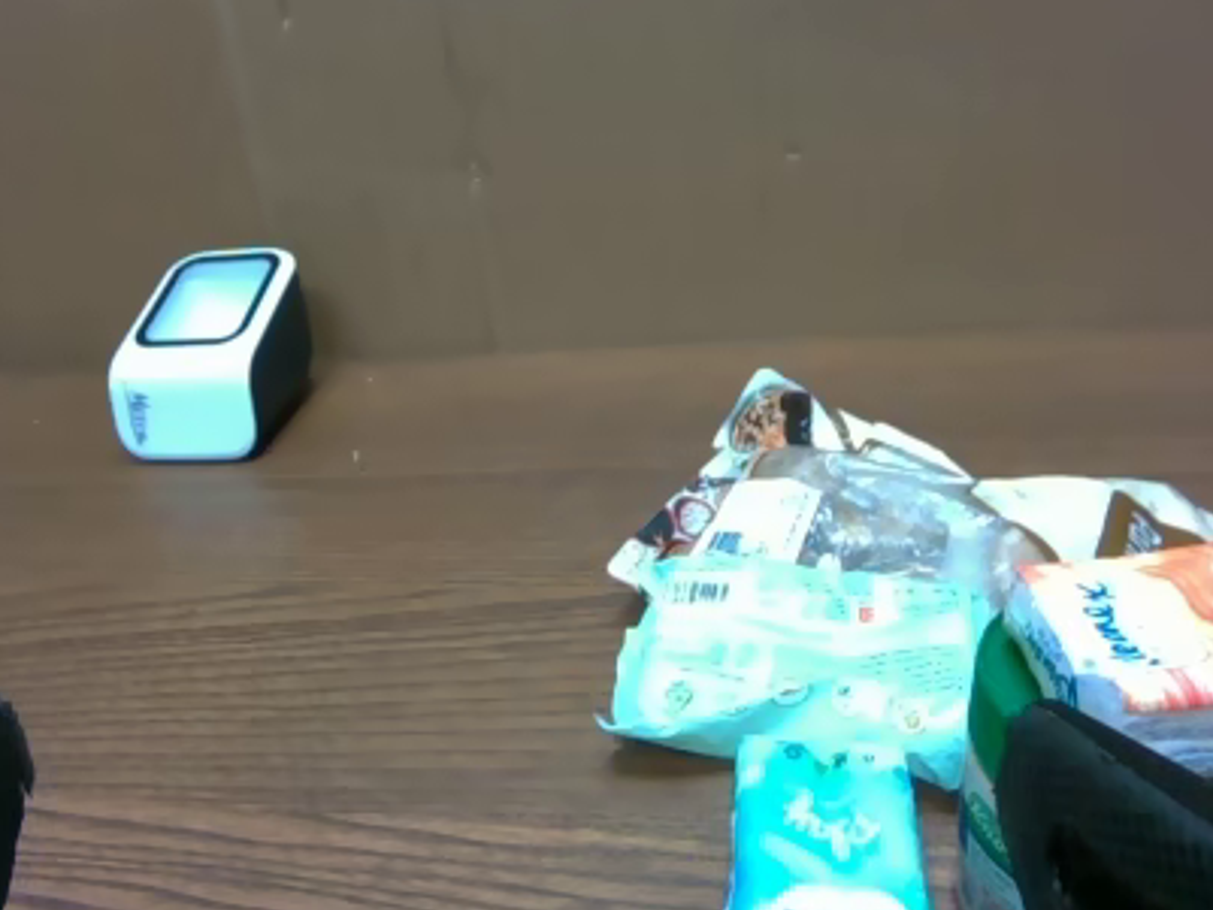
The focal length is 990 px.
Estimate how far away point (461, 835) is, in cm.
30.9
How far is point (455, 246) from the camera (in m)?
0.635
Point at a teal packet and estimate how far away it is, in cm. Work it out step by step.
Location: (827, 860)
Edges: (733, 835), (918, 835)
Size in pixels = 918 - 733 = 185 px
True size ~ 4.8 cm
Depth = focal length * true size / size in pixels = 990 * 4.8 / 185 = 25.7 cm
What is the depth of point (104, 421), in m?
0.633
